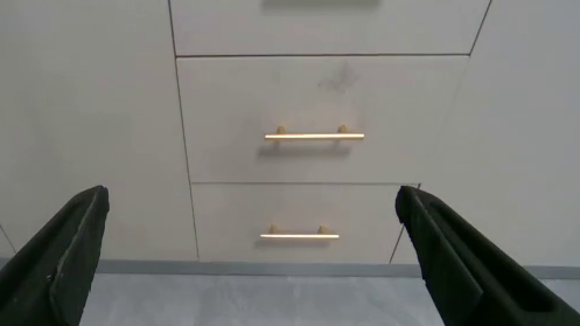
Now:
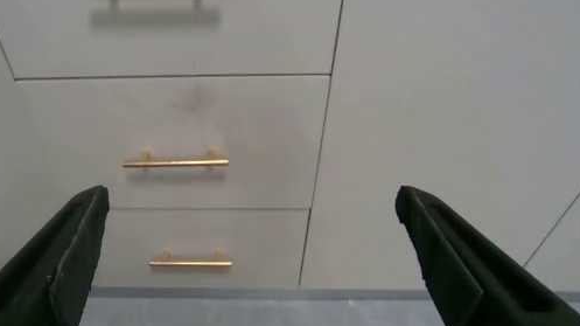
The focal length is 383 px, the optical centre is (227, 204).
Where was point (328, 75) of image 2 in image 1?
[467, 55]
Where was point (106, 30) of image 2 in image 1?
[277, 11]
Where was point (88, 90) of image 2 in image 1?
[243, 66]
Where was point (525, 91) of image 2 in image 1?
out of view
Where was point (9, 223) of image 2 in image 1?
[127, 197]
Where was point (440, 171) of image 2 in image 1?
[546, 149]
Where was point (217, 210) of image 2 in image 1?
[330, 186]
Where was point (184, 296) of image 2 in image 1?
[273, 273]
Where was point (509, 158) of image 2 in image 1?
out of view
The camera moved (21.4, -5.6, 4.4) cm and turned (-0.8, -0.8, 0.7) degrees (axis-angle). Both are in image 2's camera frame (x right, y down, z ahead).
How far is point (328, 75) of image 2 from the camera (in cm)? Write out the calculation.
In image 1: (467, 55)
Lens distortion: small
With the camera's turn undone = (467, 55) rotated by (0.8, 0.8, -0.7) degrees = (474, 44)
Shift in x = 474 − 328 = 146 px
Pixels from centre = 474 − 227 = 247 px
Depth = (focal length × move right − pixels from centre × move ahead) / shift = (383 × 21.4 − 247 × 4.4) / 146 = (8196.2 − 1086.8) / 146 = 7109.4 / 146 = 48.7 cm
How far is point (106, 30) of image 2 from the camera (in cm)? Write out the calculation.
In image 1: (277, 11)
Lens distortion: small
With the camera's turn undone = (277, 11) rotated by (0.8, 0.8, -0.7) degrees = (280, 3)
Shift in x = 280 − 106 = 174 px
Pixels from centre = 280 − 227 = 53 px
Depth = (focal length × move right − pixels from centre × move ahead) / shift = (383 × 21.4 − 53 × 4.4) / 174 = (8196.2 − 233.2) / 174 = 7963 / 174 = 45.8 cm
